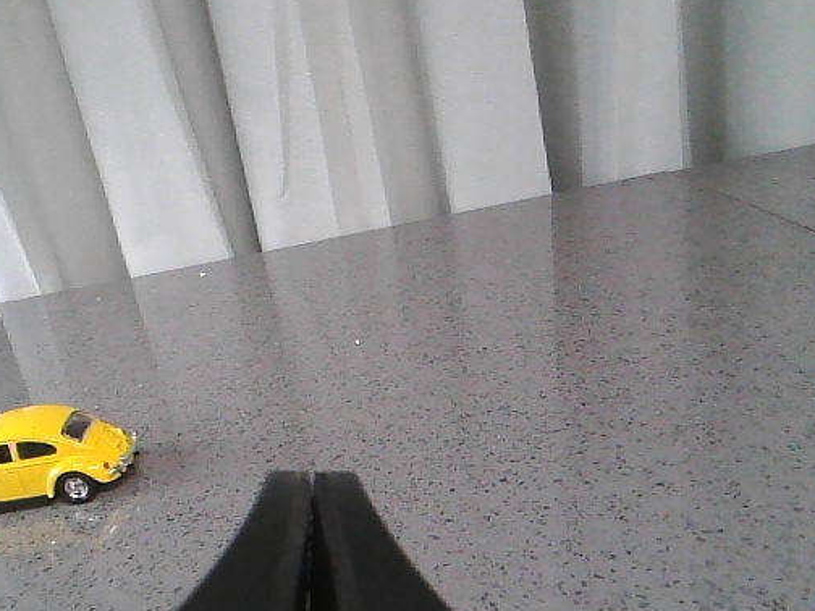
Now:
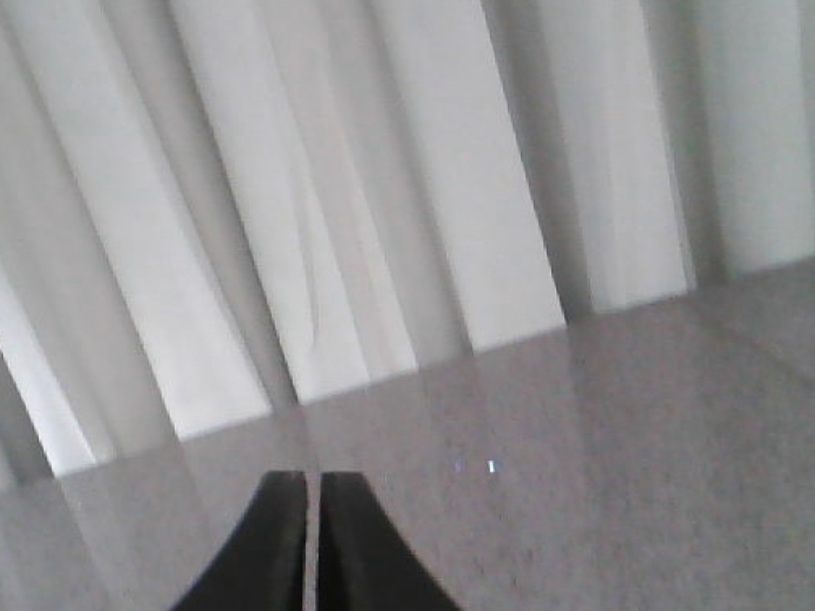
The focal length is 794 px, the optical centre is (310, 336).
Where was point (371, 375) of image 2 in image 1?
[340, 228]
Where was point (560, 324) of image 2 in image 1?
[546, 193]
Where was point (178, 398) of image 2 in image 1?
[134, 236]
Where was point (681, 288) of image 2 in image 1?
[678, 167]
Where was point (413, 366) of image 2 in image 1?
[386, 223]
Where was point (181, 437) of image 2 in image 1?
[133, 273]
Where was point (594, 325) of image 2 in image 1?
[582, 194]
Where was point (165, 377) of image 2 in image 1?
[122, 210]
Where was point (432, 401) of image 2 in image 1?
[402, 251]
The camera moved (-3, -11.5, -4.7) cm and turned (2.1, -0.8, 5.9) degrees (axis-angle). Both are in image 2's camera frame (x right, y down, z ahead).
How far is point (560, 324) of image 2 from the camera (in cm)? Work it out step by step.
Match in image 1: (546, 193)
Lens distortion: small
With the camera's turn undone = (546, 193) rotated by (-2.1, 0.8, -5.9) degrees = (542, 198)
Parallax in y = 198 - 324 = -126 px
Pixels from centre = 198 - 336 = -138 px
Depth = (focal length * move down - pixels from centre * move ahead) / parallax = (794 * (-11.5) - (-138) * (-4.7)) / (-126) = (-9131 - 648.6) / (-126) = -9779.6 / (-126) = 77.6 cm
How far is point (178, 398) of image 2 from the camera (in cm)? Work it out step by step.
Match in image 1: (134, 236)
Lens distortion: small
With the camera's turn undone = (134, 236) rotated by (-2.1, 0.8, -5.9) degrees = (138, 284)
Parallax in y = 284 - 398 = -114 px
Pixels from centre = 284 - 336 = -52 px
Depth = (focal length * move down - pixels from centre * move ahead) / parallax = (794 * (-11.5) - (-52) * (-4.7)) / (-114) = (-9131 - 244.4) / (-114) = -9375.4 / (-114) = 82.2 cm
